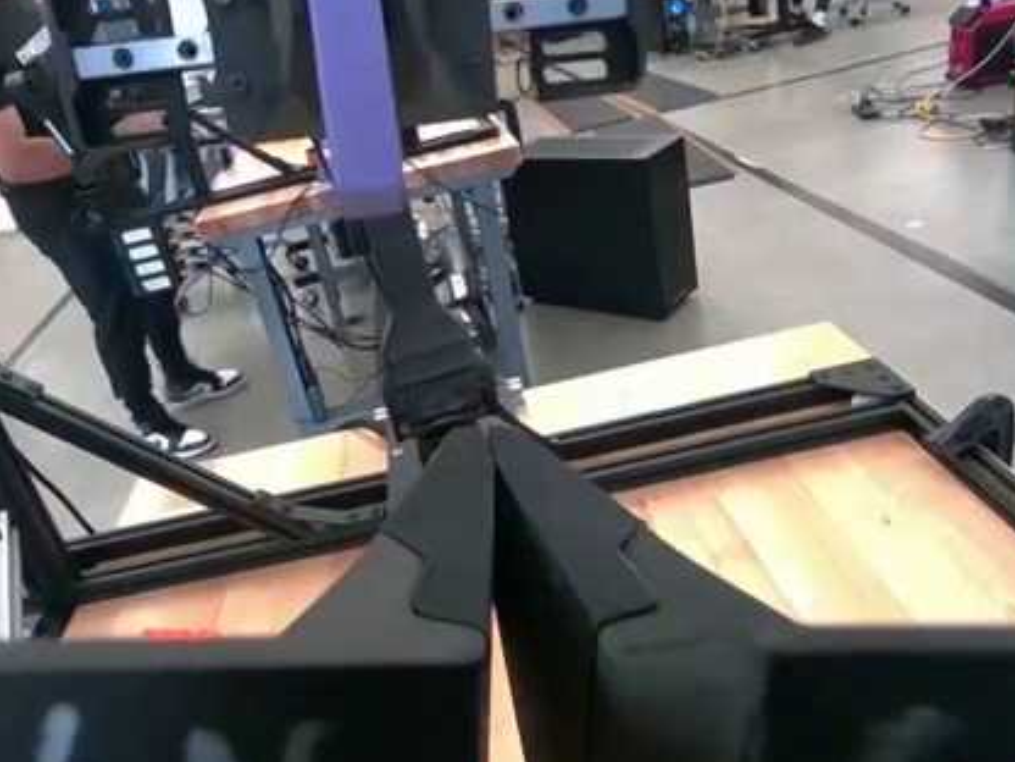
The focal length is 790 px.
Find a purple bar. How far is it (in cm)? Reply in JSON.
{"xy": [355, 40], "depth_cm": 17.4}
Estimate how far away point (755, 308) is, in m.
2.572
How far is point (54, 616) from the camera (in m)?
0.665
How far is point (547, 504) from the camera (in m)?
0.080
